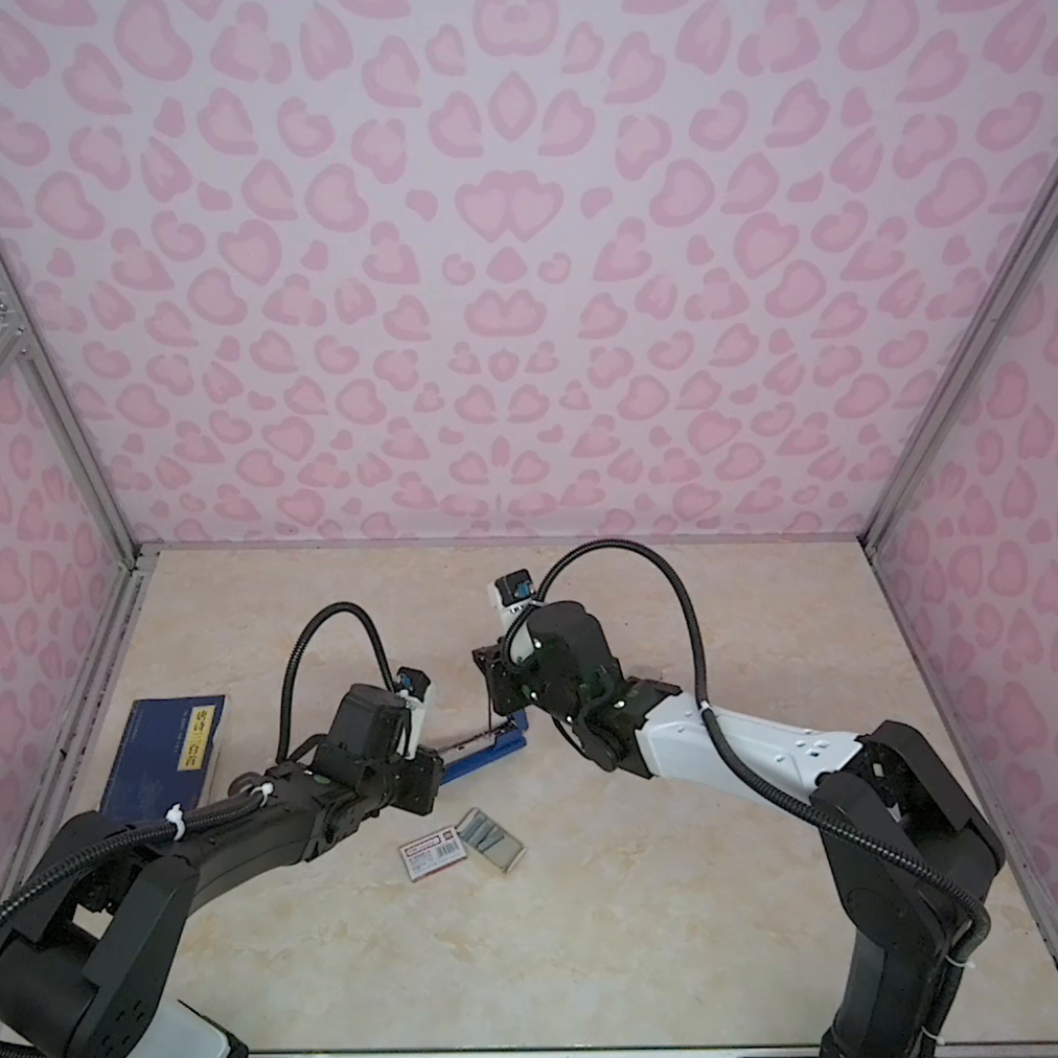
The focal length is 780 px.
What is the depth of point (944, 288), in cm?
95.9
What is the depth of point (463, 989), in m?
0.82
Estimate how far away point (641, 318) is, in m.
0.99
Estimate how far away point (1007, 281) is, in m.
0.92
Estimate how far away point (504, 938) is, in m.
0.85
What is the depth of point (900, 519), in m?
1.21
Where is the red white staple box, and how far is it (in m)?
(424, 856), 0.899 m
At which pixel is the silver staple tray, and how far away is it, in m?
(477, 827), 0.927 m
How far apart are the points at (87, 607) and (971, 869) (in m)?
1.12
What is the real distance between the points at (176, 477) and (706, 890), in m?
0.91
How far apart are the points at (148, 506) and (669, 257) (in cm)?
81.8
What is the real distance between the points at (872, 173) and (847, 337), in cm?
20.0
